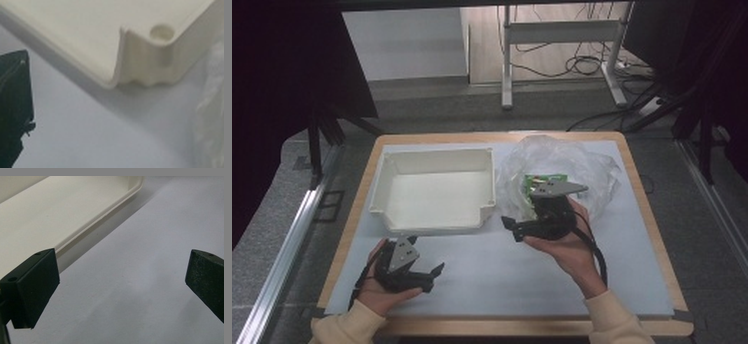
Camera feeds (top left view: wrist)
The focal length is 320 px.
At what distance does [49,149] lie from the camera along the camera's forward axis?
0.26 meters

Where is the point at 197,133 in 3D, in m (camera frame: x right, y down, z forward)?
(0.065, 0.036, 0.244)

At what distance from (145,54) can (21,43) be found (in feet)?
0.51

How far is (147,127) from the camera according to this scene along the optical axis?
25.8 cm

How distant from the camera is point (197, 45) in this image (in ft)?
0.81

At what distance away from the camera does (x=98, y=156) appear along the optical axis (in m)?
0.25

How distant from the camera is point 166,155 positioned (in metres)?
0.24

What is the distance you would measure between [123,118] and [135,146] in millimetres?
26

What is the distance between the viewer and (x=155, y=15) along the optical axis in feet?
1.05

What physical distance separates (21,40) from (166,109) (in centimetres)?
16.1

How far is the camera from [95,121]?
267mm

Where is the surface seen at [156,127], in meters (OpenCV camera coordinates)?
(0.035, 0.033, 0.257)

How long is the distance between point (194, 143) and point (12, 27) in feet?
0.71

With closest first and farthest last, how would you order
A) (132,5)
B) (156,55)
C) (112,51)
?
(156,55)
(112,51)
(132,5)

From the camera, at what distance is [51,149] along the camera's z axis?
0.26 metres

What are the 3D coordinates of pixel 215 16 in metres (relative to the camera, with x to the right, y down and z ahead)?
(0.079, -0.051, 0.238)

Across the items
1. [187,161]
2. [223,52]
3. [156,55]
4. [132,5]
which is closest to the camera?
[156,55]

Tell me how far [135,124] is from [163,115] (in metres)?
0.02

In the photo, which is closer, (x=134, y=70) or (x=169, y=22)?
(x=134, y=70)

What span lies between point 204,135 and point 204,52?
76 millimetres

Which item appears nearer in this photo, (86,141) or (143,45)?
(143,45)

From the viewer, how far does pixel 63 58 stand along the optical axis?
306 mm
